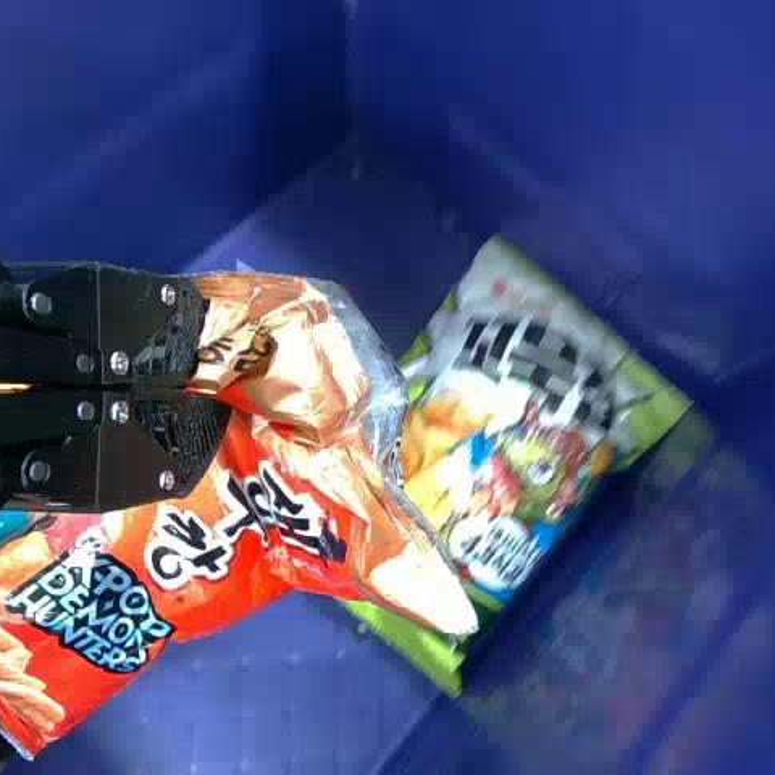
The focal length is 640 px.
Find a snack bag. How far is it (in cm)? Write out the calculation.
Position in the image: (535, 404)
Endpoints: (409, 351), (580, 508)
Apparent size = √((580 - 409)² + (508 - 351)²) = 232 px
True size ≈ 11.0 cm
Distance = focal length × true size / apparent size = 640 × 11.0 / 232 = 30.3 cm
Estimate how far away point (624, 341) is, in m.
0.306
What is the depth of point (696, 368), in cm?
28.6
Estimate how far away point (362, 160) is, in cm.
33.9
